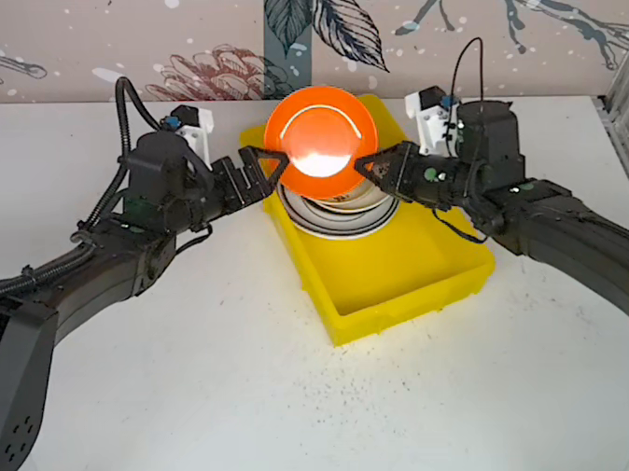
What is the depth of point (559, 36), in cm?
119.6
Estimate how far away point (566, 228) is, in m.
0.631
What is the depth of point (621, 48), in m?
1.212
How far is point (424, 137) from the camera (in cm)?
84.8
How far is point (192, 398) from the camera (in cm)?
89.8
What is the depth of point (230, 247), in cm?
104.4
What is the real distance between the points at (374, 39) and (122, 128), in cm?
62.2
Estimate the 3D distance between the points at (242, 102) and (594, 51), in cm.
64.4
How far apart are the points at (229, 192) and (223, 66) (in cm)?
47.5
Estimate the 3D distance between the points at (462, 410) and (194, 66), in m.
0.724
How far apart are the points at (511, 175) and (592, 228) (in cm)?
14.0
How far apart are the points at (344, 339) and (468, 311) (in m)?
0.186
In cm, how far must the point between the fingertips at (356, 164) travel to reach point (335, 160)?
2.9
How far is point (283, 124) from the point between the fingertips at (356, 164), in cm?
11.4
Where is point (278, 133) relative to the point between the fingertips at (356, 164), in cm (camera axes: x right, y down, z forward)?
-10.6, -4.1, -0.4
